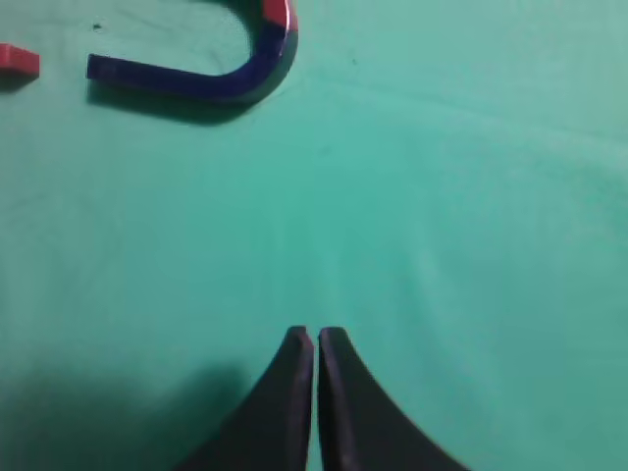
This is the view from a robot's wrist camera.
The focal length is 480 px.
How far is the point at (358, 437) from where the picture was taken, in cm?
Looks like 7.1 cm.

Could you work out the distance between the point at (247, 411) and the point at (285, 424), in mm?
About 7 mm.

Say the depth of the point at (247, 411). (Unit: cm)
Maybe 7.8 cm.

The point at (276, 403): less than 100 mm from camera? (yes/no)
yes

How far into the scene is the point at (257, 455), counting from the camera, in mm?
65 mm or so.

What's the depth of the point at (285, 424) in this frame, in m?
Its depth is about 0.074 m.

